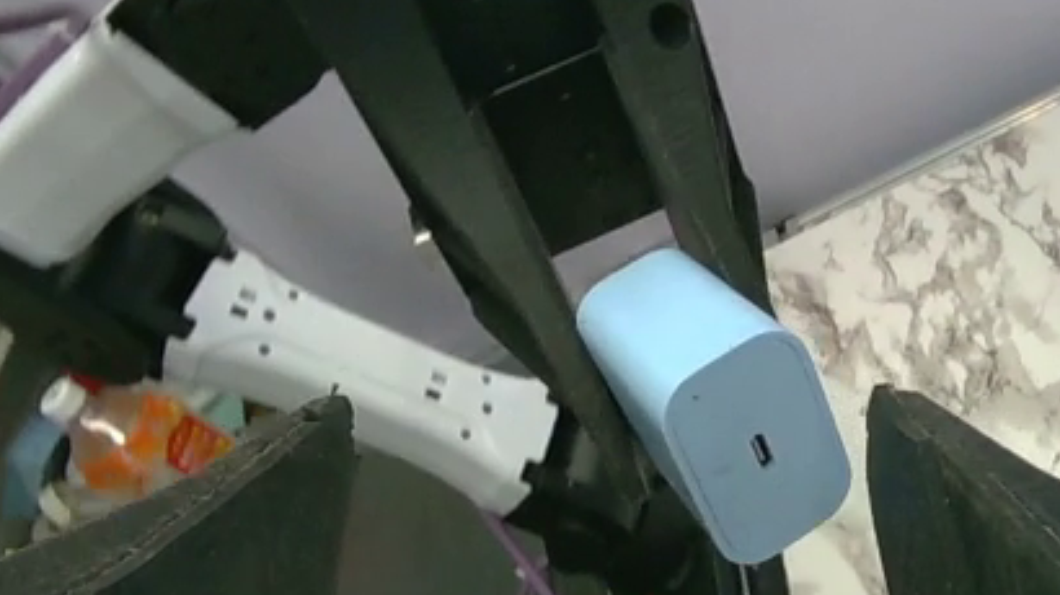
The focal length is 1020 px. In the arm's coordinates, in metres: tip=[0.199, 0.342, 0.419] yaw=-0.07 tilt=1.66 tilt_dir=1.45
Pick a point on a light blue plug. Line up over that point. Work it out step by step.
Light blue plug: pixel (714, 386)
Where the gripper would land: (676, 476)
Gap right in the image ≈ 0.011 m
Gap up in the image ≈ 0.008 m
Image right, in the arm's axes = (cos(yaw), sin(yaw)) = (cos(-0.07), sin(-0.07)) = (0.998, -0.070)
Image up, in the arm's axes = (-sin(yaw), cos(yaw)) = (0.070, 0.998)
Move = gap right × image right + gap up × image up = 0.011 × (0.998, -0.070) + 0.008 × (0.070, 0.998) = (0.012, 0.007) m
New position = tip + move = (0.199, 0.342) + (0.012, 0.007) = (0.211, 0.349) m
Length of the move = √(0.012² + 0.007²) = 0.014 m
Lined up already (within 0.02 m)? 0.014 < 0.02, so yes
